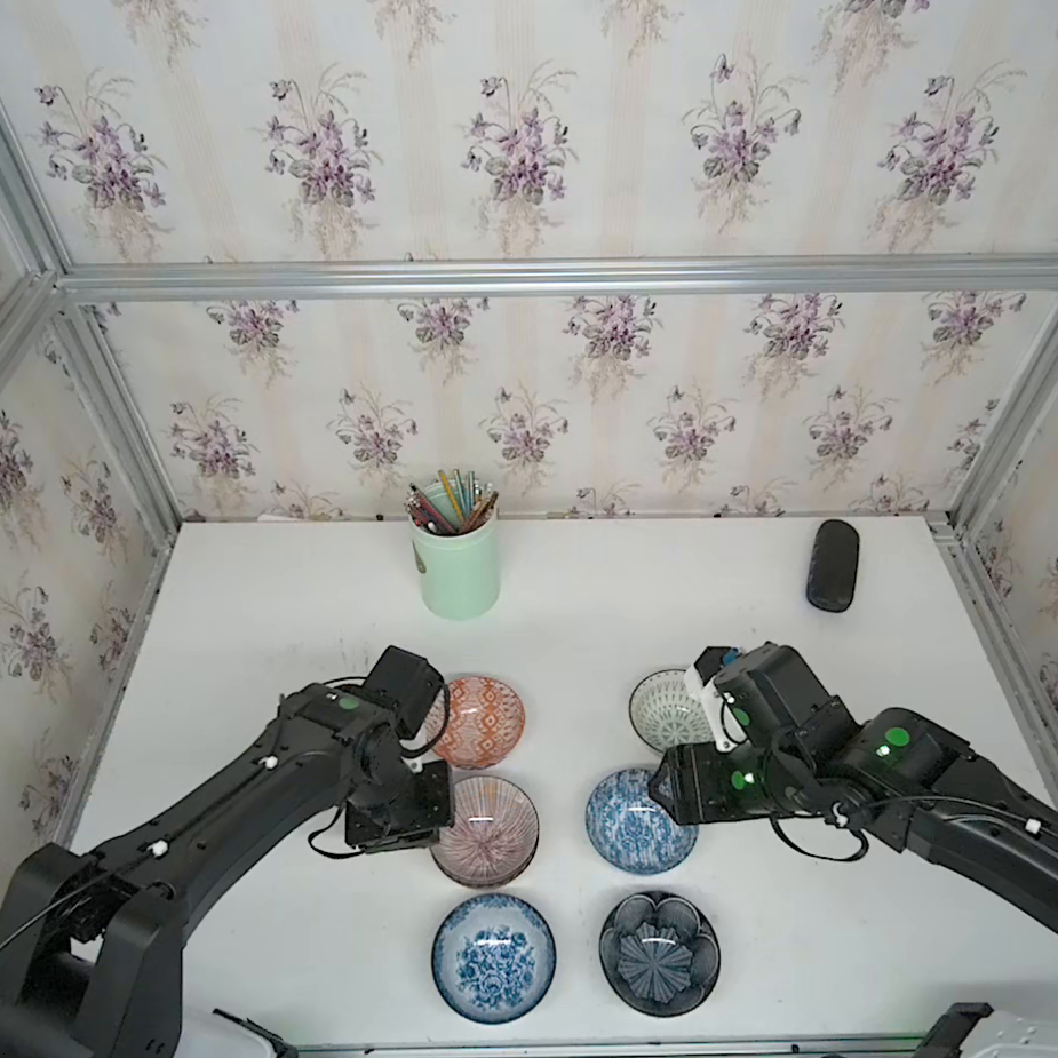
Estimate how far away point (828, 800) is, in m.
0.553
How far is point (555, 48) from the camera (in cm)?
82.3
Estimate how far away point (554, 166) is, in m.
0.907
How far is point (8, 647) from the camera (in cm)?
91.2
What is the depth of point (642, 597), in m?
1.137
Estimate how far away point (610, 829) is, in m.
0.907
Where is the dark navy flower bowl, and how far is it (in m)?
(658, 951), 0.831 m
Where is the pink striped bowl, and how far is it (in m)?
(490, 842), 0.891 m
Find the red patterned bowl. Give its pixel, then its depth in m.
(487, 723), 0.995 m
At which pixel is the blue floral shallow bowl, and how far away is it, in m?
(494, 956), 0.832 m
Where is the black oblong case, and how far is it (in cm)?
(832, 559), 118.3 cm
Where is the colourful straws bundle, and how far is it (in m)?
(469, 501), 1.064 m
